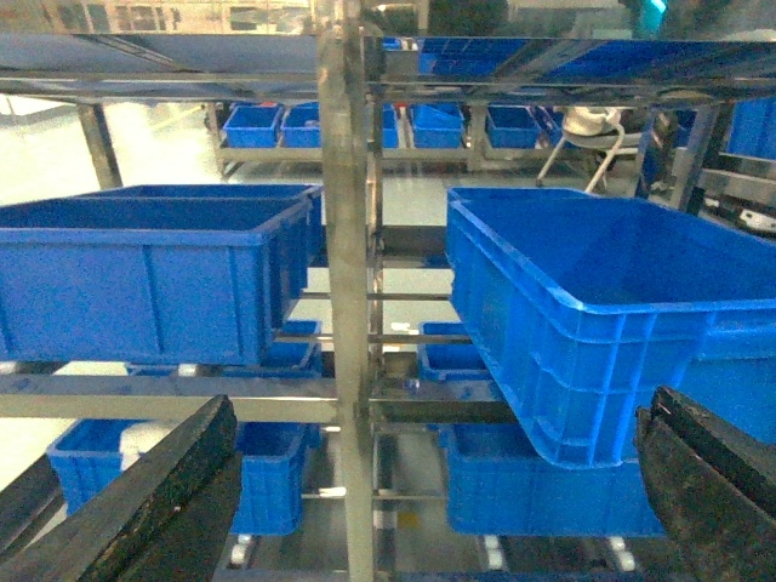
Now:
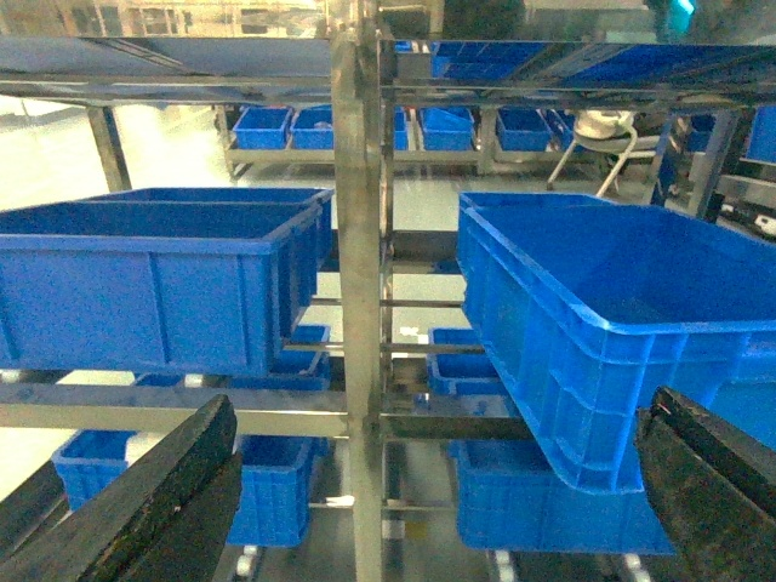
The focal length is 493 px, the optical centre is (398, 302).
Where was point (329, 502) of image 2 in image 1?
[322, 493]
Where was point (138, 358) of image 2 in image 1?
[133, 349]
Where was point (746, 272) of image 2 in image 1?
[720, 260]
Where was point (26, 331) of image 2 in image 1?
[21, 323]
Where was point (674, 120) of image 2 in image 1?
[656, 115]
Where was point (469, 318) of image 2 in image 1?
[456, 308]
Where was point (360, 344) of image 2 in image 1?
[349, 332]
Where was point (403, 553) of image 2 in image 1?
[395, 543]
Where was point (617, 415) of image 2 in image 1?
[593, 392]
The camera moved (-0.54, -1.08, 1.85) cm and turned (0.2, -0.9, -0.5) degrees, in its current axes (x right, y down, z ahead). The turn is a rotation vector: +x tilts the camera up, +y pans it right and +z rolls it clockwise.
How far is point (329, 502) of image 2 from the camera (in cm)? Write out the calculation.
Same point in image 1: (322, 493)
Lens distortion: small
Corrected for the turn = (322, 493) rotated by (-0.2, 0.9, 0.5) degrees = (328, 494)
Disparity in y = 494 - 502 = -8 px, too small to triangulate
Estimated depth: about 100.9 cm
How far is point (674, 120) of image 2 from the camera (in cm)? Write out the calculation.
Same point in image 1: (656, 115)
Lens distortion: small
Corrected for the turn = (656, 115) rotated by (-0.2, 0.9, 0.5) degrees = (667, 118)
Disparity in x = 667 - 674 = -7 px, too small to triangulate
Estimated depth: about 105.0 cm
